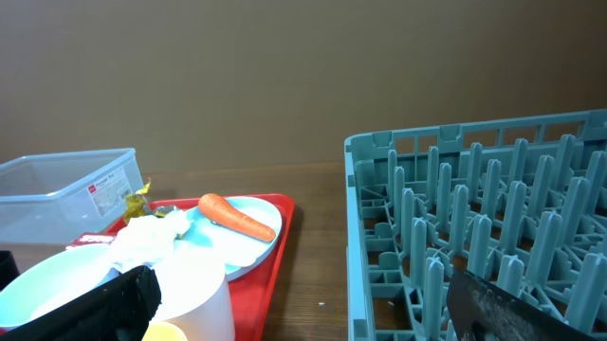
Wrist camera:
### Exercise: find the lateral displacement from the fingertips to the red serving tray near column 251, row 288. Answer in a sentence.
Measured sideways from the fingers, the position of the red serving tray near column 251, row 288 is 6 cm to the left.

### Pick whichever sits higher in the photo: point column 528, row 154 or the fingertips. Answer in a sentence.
Point column 528, row 154 is higher in the photo.

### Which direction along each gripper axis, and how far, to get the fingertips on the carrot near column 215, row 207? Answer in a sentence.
In the end effector's own frame, reaching the carrot near column 215, row 207 takes a move of 13 cm to the left, 17 cm down and 32 cm forward.

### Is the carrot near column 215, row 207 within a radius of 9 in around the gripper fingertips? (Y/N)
N.

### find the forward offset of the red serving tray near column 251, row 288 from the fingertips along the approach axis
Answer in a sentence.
To be level with the red serving tray near column 251, row 288, the gripper must still advance 19 cm.

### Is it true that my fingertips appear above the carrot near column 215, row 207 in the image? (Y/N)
N.

